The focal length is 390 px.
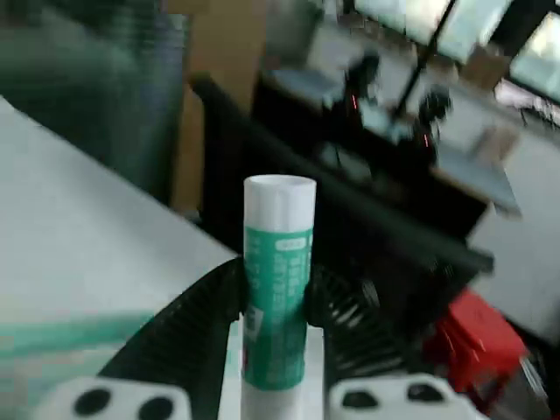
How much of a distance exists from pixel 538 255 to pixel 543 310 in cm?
30.4

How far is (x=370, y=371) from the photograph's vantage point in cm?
8.5

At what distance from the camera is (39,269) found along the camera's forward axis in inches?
17.47

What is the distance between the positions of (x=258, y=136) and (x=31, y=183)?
0.318 m

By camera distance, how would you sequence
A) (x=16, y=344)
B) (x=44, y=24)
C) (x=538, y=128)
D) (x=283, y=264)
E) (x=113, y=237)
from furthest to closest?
1. (x=538, y=128)
2. (x=44, y=24)
3. (x=113, y=237)
4. (x=16, y=344)
5. (x=283, y=264)

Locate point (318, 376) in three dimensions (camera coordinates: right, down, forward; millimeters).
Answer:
(37, 200, 475)

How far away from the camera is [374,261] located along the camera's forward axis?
60.4cm

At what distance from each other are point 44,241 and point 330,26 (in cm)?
209.1

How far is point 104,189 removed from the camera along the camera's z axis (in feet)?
1.950

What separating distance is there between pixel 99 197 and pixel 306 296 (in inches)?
20.82

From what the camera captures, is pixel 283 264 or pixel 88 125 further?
pixel 88 125

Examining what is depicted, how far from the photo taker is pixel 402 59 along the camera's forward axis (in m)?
2.038

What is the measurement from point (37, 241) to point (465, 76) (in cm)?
193.9

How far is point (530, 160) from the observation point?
1.886m

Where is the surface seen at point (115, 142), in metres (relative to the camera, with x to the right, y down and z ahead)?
(-0.508, -0.200, 1.161)

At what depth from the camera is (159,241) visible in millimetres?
554

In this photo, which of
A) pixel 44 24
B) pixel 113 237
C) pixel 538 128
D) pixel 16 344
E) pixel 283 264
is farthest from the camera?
pixel 538 128

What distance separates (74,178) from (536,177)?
1999 millimetres

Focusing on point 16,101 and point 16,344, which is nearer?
point 16,344

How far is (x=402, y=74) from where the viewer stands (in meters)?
2.053

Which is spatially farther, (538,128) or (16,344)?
(538,128)

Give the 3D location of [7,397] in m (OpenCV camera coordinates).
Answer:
(-0.238, 0.159, 0.330)

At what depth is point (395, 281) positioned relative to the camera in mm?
619
